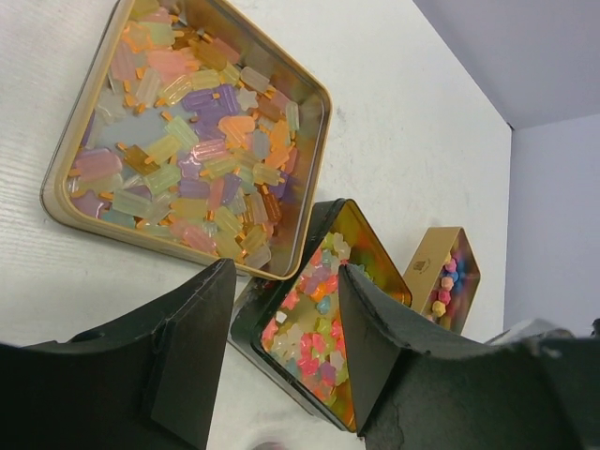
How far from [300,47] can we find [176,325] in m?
0.382

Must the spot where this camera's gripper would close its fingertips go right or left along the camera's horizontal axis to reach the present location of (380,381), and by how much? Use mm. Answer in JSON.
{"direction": "right", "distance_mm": 22}

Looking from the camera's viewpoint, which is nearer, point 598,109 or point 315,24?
point 315,24

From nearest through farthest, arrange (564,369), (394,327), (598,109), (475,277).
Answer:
(564,369), (394,327), (475,277), (598,109)

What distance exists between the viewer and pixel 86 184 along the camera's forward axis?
233mm

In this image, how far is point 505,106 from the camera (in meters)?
0.847

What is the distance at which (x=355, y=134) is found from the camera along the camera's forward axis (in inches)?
18.01

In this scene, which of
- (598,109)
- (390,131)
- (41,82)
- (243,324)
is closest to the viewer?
(41,82)

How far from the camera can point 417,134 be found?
22.40 inches

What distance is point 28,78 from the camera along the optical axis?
8.95 inches

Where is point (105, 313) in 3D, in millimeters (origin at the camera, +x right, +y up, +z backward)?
(-134, -58, -254)

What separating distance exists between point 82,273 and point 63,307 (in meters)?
0.024

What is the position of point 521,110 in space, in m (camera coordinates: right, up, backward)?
(0.522, 0.278, -0.850)

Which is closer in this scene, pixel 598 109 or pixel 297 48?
pixel 297 48

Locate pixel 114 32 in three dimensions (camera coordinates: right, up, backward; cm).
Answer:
(-11.1, 11.9, -22.1)

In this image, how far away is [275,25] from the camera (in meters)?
0.371

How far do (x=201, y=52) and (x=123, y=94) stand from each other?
0.078 m

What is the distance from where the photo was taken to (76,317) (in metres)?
0.241

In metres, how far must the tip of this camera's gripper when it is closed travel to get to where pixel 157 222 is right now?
0.155

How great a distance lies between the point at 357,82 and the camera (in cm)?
46.4

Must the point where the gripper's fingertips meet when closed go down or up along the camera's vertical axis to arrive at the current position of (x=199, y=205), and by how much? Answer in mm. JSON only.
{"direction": "up", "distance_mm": 36}

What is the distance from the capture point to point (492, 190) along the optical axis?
31.05 inches

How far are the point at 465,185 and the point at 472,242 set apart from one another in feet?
0.365

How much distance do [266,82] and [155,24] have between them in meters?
0.105

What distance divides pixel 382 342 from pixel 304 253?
0.828 feet

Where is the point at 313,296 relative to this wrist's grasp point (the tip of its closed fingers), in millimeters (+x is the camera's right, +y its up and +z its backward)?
(21, -53, -234)
